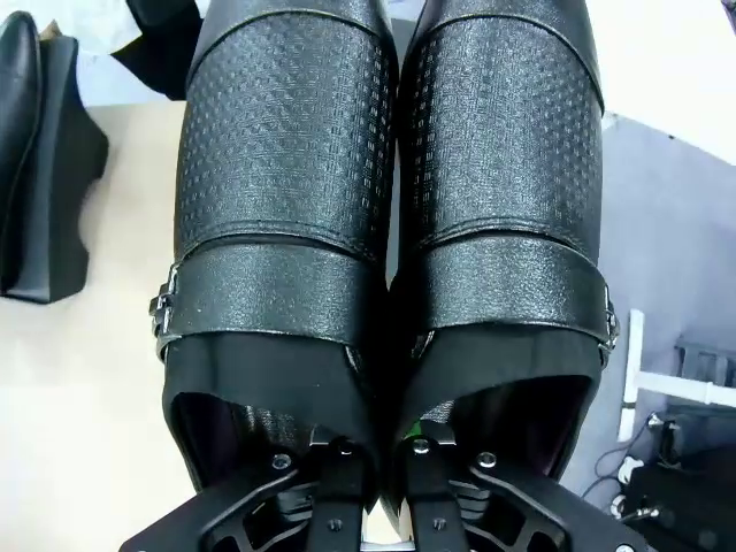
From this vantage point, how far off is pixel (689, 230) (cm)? ~135.7 centimeters
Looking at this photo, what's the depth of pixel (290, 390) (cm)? ~9.4 centimeters
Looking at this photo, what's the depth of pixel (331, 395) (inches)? ~3.8 inches
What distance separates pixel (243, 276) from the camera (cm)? ~9.9 centimeters
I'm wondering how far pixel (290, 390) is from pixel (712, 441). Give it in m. ~1.976 meters
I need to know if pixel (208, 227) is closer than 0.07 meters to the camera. no
